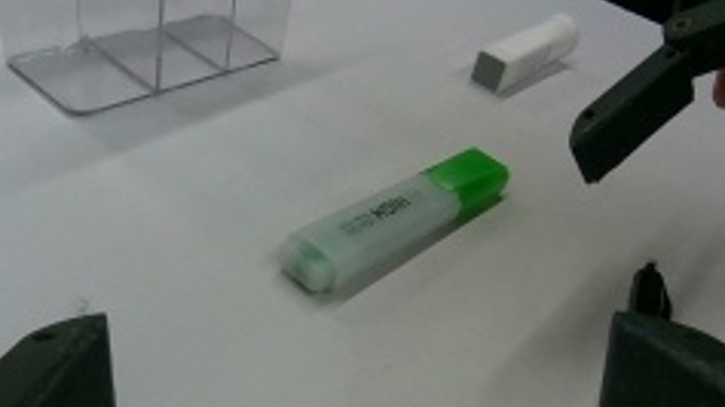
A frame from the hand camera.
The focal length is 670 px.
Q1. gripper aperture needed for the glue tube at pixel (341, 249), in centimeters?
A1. Around 2.2 centimeters.

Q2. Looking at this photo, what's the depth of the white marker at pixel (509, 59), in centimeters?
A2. Around 35.7 centimeters.

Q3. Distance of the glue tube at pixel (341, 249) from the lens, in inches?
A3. Around 8.9 inches.

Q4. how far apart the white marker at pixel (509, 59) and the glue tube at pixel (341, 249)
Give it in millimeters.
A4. Around 198 millimeters.

